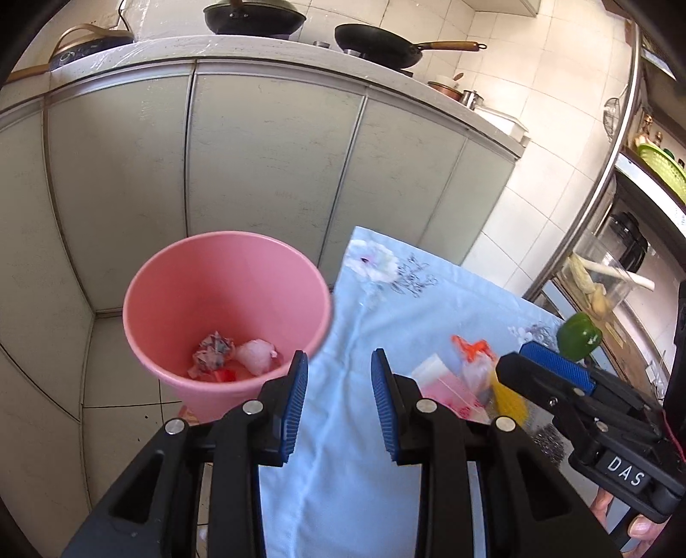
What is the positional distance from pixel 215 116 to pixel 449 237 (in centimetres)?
95.9

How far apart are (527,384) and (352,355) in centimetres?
17.1

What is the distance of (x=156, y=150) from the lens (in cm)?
40.0

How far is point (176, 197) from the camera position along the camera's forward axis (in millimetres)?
500

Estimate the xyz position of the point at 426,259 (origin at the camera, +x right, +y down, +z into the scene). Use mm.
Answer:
(135, -51, 401)

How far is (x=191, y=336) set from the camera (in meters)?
0.359

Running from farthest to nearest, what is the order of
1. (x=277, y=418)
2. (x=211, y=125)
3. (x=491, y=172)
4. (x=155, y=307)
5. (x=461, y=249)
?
1. (x=461, y=249)
2. (x=491, y=172)
3. (x=211, y=125)
4. (x=155, y=307)
5. (x=277, y=418)

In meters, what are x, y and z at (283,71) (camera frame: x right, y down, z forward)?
(-0.119, -0.457, 0.396)

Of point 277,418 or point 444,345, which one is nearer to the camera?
point 277,418

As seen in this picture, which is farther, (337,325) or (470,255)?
(470,255)

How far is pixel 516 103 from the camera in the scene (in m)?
0.739

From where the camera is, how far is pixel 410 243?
3.139 ft

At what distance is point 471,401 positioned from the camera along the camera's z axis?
19.6 centimetres

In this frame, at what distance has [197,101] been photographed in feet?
1.221

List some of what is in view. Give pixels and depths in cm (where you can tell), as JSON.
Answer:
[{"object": "whitish wad", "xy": [256, 355], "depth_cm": 40.1}, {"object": "pink bin", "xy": [223, 301], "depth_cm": 37.6}, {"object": "green pepper", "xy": [579, 335]}, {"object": "pink-and-white wrapper", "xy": [442, 382], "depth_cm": 20.4}, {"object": "yellow packet", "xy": [508, 397], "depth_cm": 20.6}, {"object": "orange scrap", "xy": [470, 349], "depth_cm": 25.7}]

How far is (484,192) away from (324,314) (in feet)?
3.227

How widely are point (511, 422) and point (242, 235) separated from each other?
1.112 feet

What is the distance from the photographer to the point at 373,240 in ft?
1.303
